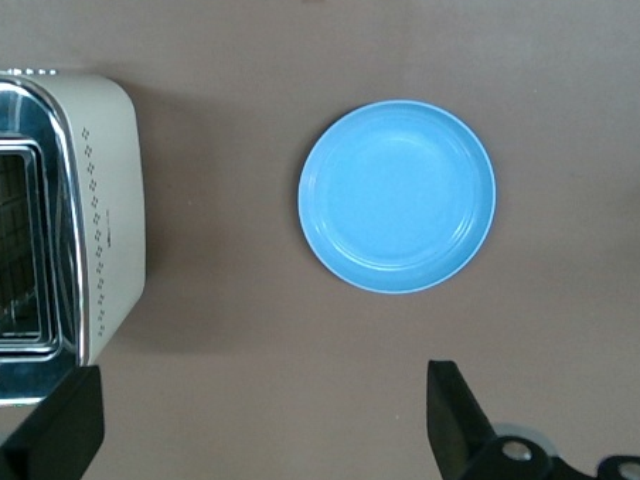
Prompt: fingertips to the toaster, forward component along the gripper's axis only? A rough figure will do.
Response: The gripper's remaining advance to be level with the toaster is 0.24 metres.

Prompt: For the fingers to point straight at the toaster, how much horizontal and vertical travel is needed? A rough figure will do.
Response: Aiming the tool tip at the toaster without moving forward requires 0.21 metres to the left and 0.02 metres up.

